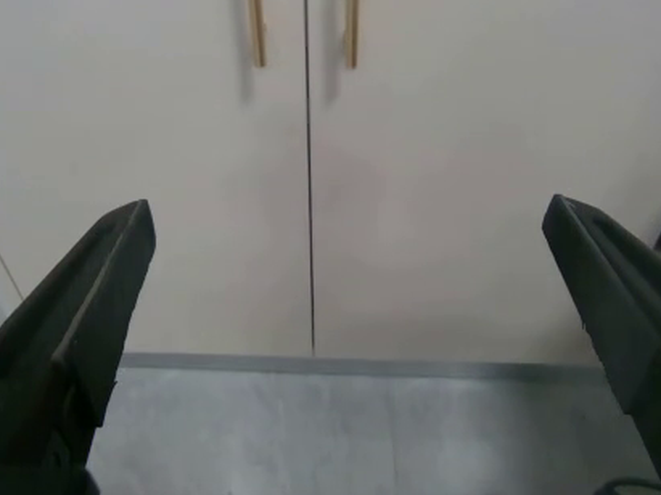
Of the spot at (510,36) and the spot at (205,384), the one with the larger depth is the spot at (205,384).
The camera sees the spot at (325,243) at a depth of 25.7 inches.
As for the spot at (89,156) and the spot at (193,415), the farther away is the spot at (193,415).
Compared with the spot at (531,106), the spot at (529,232) is farther from the lens by 4.3 inches.
Between the spot at (531,106) and the spot at (510,36), the distance is 3.1 inches.
